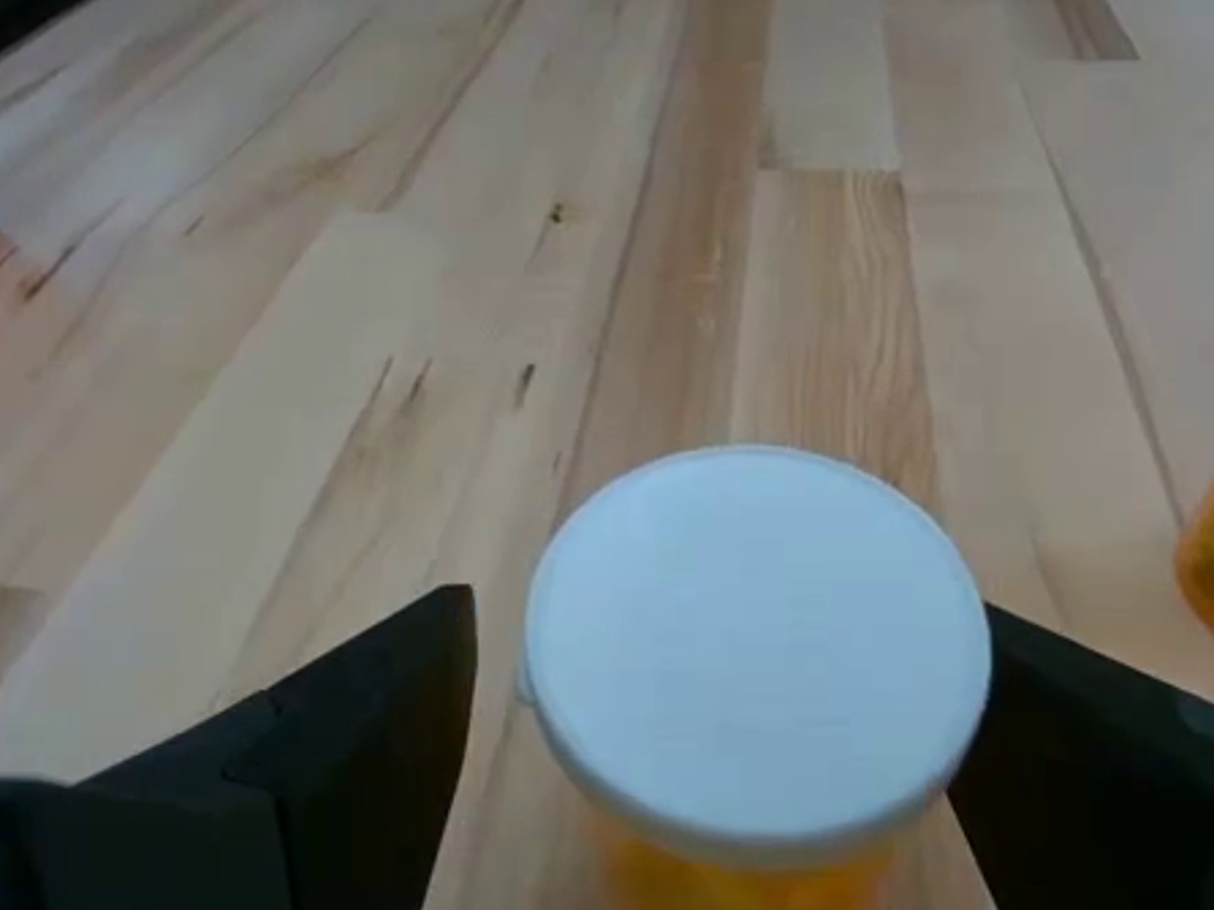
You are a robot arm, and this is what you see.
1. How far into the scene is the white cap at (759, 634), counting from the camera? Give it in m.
0.081 m
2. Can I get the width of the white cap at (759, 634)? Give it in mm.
42 mm
